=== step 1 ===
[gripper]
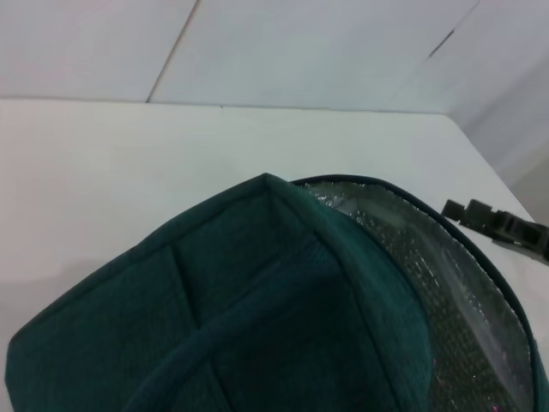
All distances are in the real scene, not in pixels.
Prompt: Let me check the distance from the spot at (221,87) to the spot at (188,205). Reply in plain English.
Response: ~148mm

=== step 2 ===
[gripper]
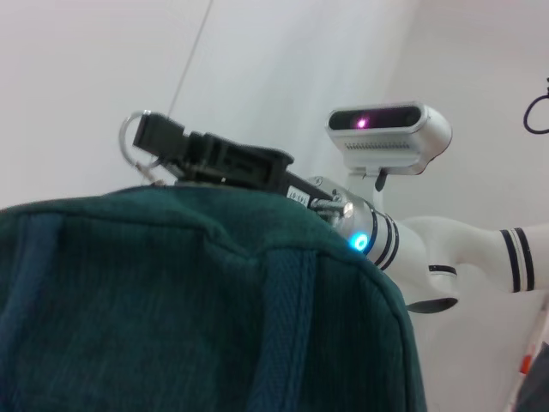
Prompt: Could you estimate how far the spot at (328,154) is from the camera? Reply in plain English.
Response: Close to 1420mm.

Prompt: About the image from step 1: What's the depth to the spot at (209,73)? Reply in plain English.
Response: Around 514mm.

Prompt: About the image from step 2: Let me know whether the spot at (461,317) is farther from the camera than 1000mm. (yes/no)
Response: Yes

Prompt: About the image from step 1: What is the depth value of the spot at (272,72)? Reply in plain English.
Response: Its depth is about 562mm.

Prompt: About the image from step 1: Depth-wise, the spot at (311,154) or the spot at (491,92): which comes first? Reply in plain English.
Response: That would be the spot at (311,154).

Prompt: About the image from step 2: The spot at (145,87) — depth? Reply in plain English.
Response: Estimated at 663mm.

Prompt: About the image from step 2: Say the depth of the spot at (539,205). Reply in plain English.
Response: The camera is 1639mm from the spot at (539,205).

